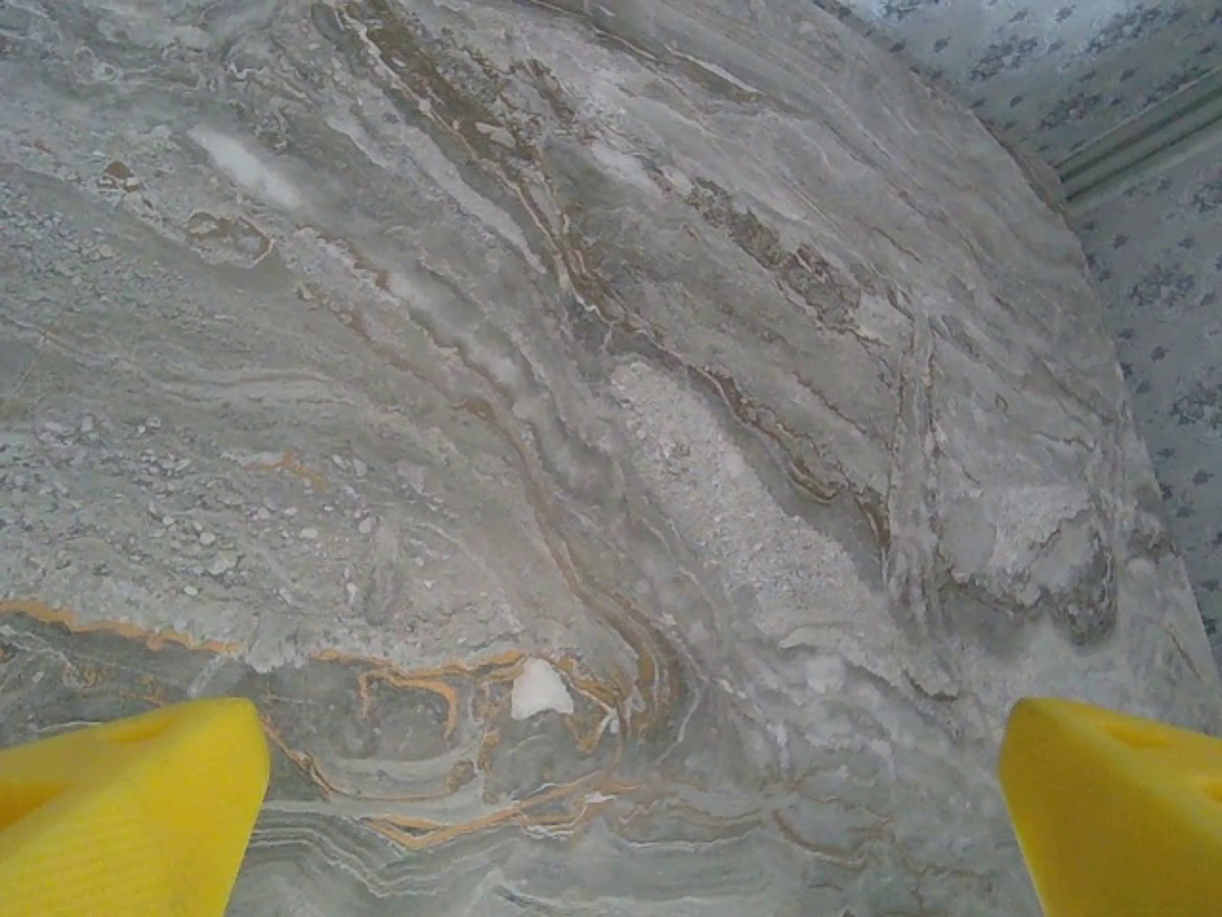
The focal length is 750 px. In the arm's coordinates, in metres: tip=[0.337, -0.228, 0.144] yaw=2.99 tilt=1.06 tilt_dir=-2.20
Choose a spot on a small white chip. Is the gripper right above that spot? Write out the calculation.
Small white chip: pixel (539, 690)
Going straight down, the gripper lands at: (302, 764)
Gap right in the image ≈ 0.066 m
Gap up in the image ≈ 0.023 m
Image right, in the arm's axes = (cos(yaw), sin(yaw)) = (cos(2.99), sin(2.99)) = (-0.989, 0.151)
Image up, in the arm's axes = (-sin(yaw), cos(yaw)) = (-0.151, -0.989)
Move = gap right × image right + gap up × image up = 0.066 × (-0.989, 0.151) + 0.023 × (-0.151, -0.989) = (-0.069, -0.013) m
New position = tip + move = (0.337, -0.228) + (-0.069, -0.013) = (0.268, -0.241) m
Distance to move = √((-0.069)² + (-0.013)²) = 0.070 m
Lined up (within 0.02 m)? 0.070 ≥ 0.02, so no
